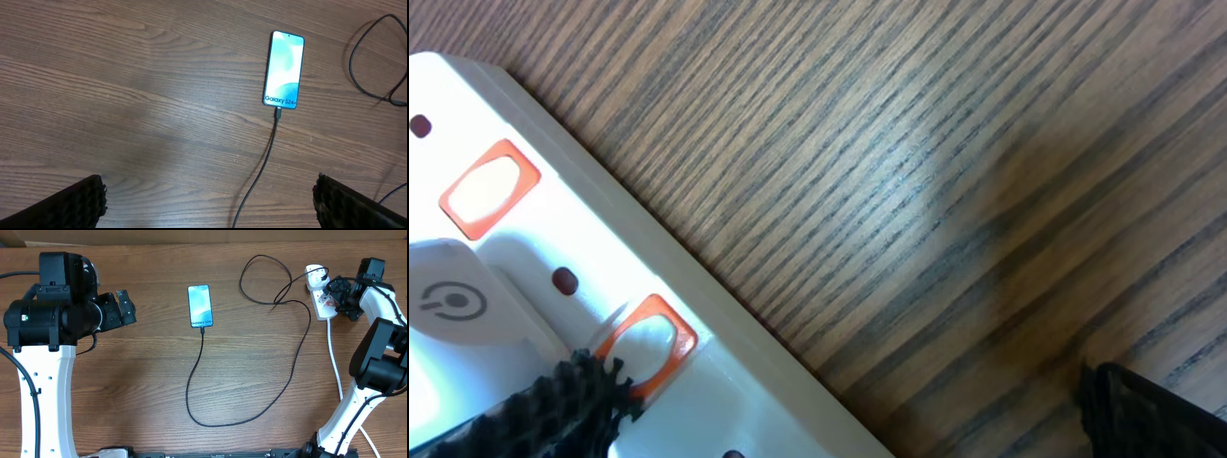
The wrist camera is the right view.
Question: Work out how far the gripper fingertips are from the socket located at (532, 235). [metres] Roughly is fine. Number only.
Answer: 0.08

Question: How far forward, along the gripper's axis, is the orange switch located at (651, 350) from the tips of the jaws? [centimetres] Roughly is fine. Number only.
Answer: 1

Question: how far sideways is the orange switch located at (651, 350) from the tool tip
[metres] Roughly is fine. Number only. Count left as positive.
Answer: +0.05

